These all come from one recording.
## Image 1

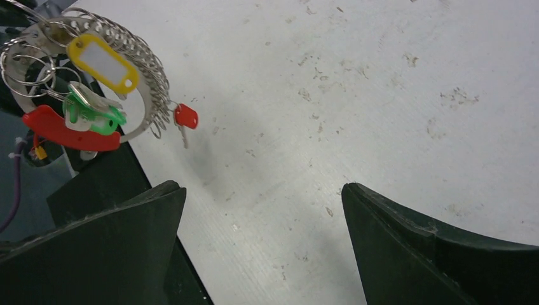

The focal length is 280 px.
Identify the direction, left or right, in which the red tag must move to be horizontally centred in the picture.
right
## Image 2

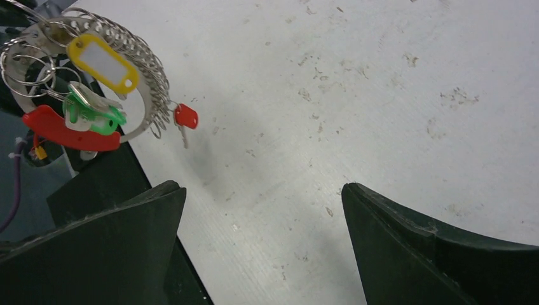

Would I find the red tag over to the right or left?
left
